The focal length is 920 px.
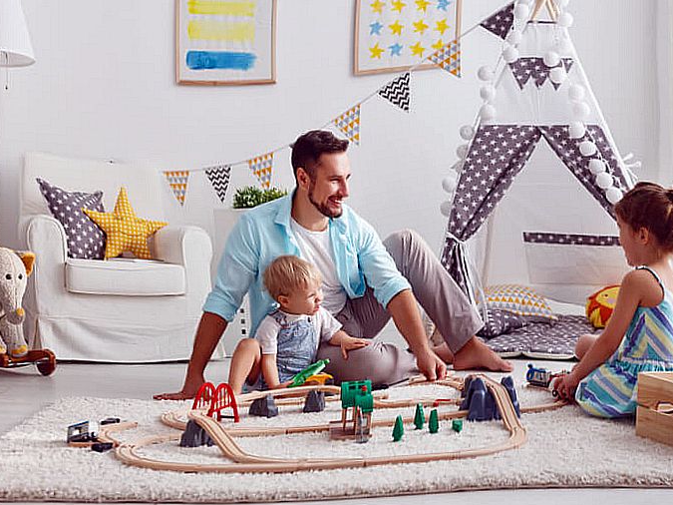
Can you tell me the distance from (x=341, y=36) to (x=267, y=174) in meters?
0.79

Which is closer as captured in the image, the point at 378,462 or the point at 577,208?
the point at 378,462

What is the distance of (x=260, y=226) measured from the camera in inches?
92.5

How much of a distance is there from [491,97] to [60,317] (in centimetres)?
169

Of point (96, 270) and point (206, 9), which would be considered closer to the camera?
point (96, 270)

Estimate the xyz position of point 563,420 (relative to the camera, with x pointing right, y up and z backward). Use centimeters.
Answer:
(50, -37, -201)

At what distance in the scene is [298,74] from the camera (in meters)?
4.12

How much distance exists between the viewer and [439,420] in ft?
6.50

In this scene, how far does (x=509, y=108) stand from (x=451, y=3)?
3.09 feet

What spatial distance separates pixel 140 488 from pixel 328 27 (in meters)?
2.96

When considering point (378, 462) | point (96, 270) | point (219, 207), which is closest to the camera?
point (378, 462)

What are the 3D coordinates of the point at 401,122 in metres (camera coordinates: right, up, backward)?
(0.30, 0.59, -4.18)

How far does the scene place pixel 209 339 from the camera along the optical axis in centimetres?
225

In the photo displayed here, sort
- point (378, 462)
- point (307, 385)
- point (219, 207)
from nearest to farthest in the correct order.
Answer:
point (378, 462) → point (307, 385) → point (219, 207)

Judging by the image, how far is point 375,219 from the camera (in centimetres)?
418

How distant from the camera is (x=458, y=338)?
2.68 metres

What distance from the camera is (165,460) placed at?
169 cm

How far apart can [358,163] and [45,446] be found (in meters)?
2.54

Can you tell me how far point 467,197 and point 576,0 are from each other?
1463mm

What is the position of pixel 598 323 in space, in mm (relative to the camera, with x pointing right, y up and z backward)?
(960, -261, -3351)

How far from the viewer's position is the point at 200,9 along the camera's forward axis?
4.05m

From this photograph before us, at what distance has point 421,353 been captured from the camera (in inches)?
92.4
